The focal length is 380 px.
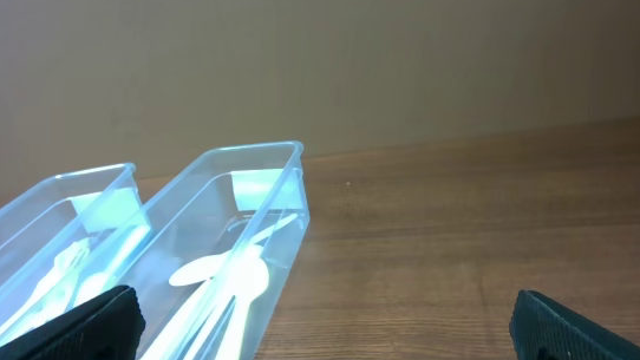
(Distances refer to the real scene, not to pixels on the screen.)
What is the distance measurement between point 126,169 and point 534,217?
1.555 feet

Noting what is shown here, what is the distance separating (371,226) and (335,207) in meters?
0.067

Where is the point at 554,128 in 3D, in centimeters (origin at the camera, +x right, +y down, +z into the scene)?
(36.1, -8.0, 57.7)

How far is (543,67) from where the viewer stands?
0.537 meters

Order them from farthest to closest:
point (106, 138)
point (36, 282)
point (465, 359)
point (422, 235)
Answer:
point (106, 138), point (36, 282), point (422, 235), point (465, 359)

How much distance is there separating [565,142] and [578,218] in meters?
0.189

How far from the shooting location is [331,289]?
367 mm

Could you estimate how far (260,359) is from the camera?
314 mm

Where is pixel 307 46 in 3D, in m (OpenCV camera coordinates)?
(-0.018, -0.196, 0.556)

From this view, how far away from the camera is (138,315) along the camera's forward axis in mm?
96

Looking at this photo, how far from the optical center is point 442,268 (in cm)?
36.4

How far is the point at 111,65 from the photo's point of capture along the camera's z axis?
1.972ft

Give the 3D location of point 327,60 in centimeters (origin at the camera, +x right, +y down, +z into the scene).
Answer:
(1.2, -17.8, 56.4)

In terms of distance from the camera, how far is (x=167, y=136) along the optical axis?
0.657 m

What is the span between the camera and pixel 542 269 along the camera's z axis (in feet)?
1.108

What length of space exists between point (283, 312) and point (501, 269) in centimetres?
20.2

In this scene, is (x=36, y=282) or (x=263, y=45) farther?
(x=263, y=45)

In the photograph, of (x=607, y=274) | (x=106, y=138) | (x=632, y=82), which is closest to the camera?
(x=607, y=274)

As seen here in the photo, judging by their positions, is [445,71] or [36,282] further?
[445,71]

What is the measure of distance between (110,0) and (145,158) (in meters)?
0.261

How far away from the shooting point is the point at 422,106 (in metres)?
0.585

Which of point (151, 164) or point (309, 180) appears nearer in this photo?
point (309, 180)

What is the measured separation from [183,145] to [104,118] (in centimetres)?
14.0
